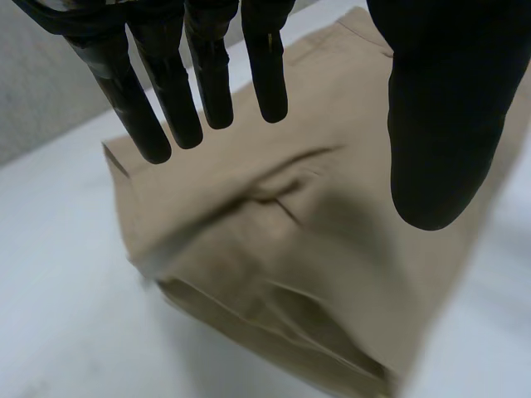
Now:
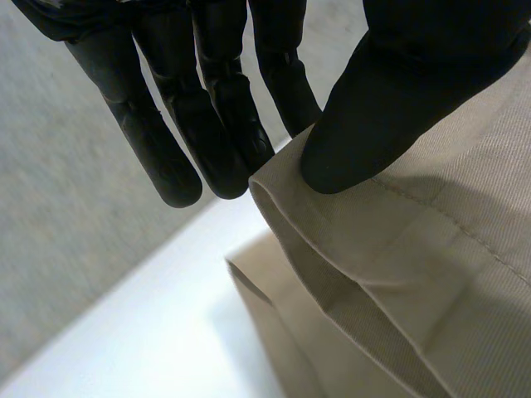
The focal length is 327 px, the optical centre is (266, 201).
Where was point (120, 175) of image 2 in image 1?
[17, 63]
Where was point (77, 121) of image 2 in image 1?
out of view
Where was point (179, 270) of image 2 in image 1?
[68, 157]
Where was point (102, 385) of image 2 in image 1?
out of view
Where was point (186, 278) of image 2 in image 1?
[73, 162]
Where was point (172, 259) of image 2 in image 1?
[64, 149]
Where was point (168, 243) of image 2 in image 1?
[61, 137]
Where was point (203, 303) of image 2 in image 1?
[84, 178]
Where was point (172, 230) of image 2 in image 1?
[66, 127]
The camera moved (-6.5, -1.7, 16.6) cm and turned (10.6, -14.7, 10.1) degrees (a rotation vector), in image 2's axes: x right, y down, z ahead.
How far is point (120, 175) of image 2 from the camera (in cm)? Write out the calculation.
Same point in image 1: (17, 63)
Lens distortion: small
Corrected for the turn = (17, 63) rotated by (-10.6, 14.7, -10.1) degrees = (126, 174)
Parallax in x = 126 - 120 = 6 px, too small to triangulate
Estimated depth ≈ 55.5 cm
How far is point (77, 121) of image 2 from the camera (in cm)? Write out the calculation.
Same point in image 1: out of view, so can't triangulate
Estimated depth ≈ 51.7 cm
